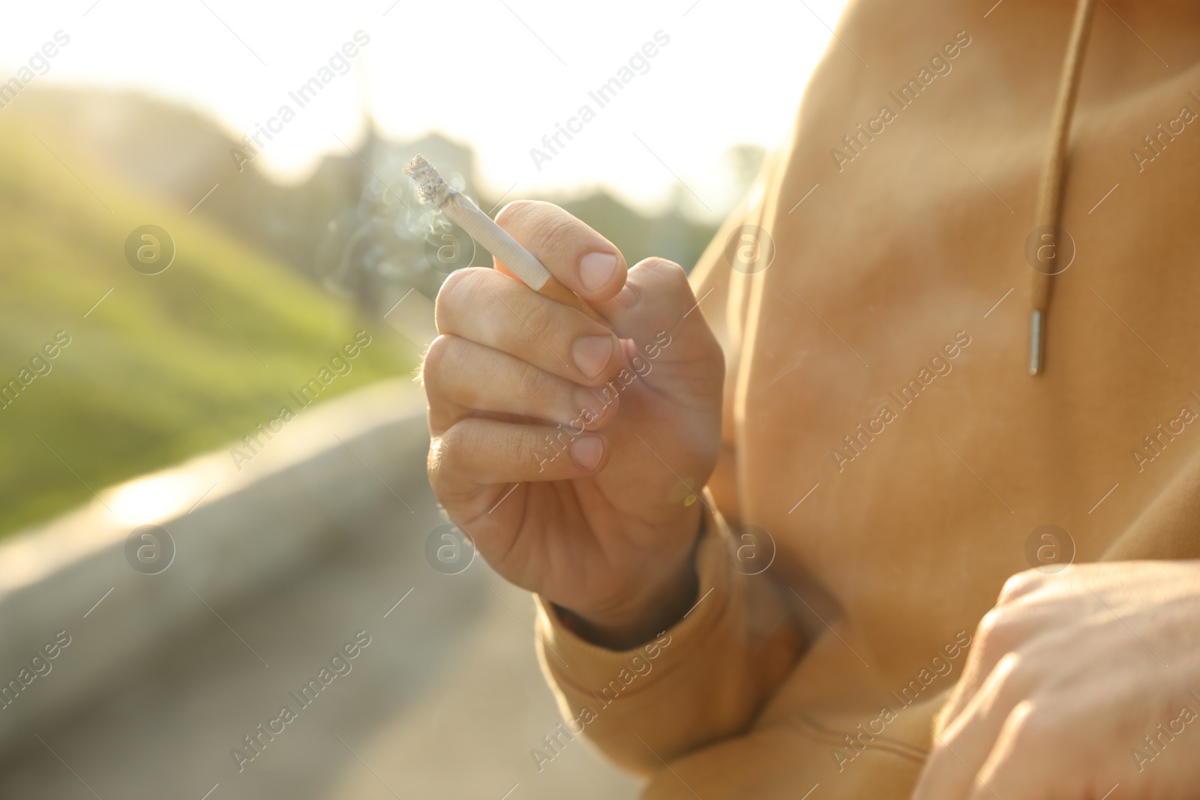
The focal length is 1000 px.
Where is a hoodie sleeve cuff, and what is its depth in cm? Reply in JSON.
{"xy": [645, 657], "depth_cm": 38.7}
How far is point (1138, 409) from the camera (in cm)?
31.2
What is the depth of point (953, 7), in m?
0.384
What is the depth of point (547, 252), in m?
0.320
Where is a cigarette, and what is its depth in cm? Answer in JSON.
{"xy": [491, 235], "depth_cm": 31.2}
